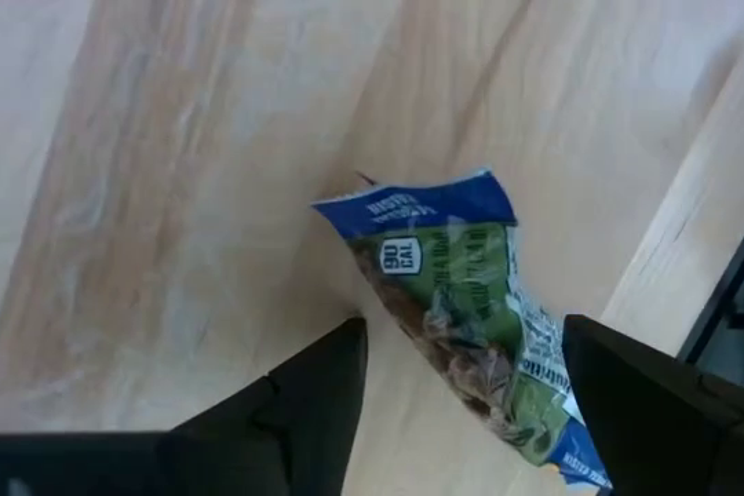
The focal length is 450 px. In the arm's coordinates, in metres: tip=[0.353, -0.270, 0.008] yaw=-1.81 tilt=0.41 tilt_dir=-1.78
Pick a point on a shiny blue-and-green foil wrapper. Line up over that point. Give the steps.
Shiny blue-and-green foil wrapper: pixel (466, 324)
Going straight down, the gripper lands at: (462, 329)
Offset right in the picture ~ -0.004 m
Offset up in the picture ~ 0.006 m
Picture right, in the arm's axes = (cos(yaw), sin(yaw)) = (cos(-1.81), sin(-1.81)) = (-0.237, -0.972)
Picture up, in the arm's axes = (-sin(yaw), cos(yaw)) = (0.972, -0.237)
Move = offset right * picture right + offset up * picture up = -0.004 * (-0.237, -0.972) + 0.006 * (0.972, -0.237) = (0.007, 0.002) m
Target = tip + move = (0.353, -0.270) + (0.007, 0.002) = (0.360, -0.268) m
Length of the move = sqrt(0.007**2 + 0.002**2) = 0.007 m
Lined up before moving (within 0.02 m)? 0.007 < 0.02, so yes
